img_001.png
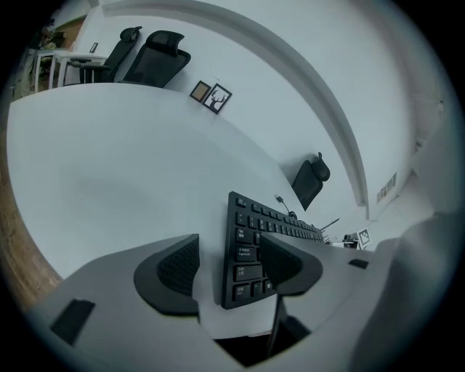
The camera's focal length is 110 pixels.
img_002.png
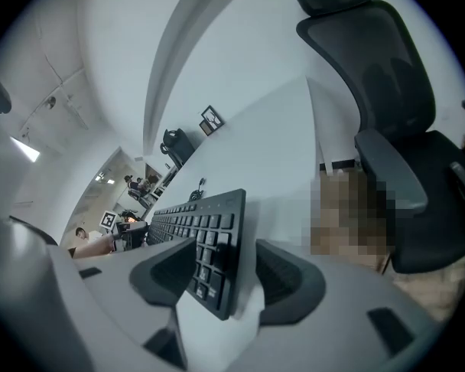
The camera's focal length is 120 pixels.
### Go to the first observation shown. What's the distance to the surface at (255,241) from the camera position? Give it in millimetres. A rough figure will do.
Its depth is about 109mm.

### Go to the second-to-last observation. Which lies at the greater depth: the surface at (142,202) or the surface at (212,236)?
The surface at (212,236), it's more distant.

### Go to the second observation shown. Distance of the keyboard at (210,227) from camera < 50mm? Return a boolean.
False

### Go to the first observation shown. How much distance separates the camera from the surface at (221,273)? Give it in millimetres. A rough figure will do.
The camera is 89mm from the surface at (221,273).

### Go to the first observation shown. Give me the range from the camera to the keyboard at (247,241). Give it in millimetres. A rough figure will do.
105mm.

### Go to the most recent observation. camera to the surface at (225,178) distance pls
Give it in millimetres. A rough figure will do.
Around 245mm.

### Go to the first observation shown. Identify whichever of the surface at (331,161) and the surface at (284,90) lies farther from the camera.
The surface at (331,161), it's more distant.

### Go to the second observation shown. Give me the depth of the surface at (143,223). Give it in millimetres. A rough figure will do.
Its depth is about 342mm.

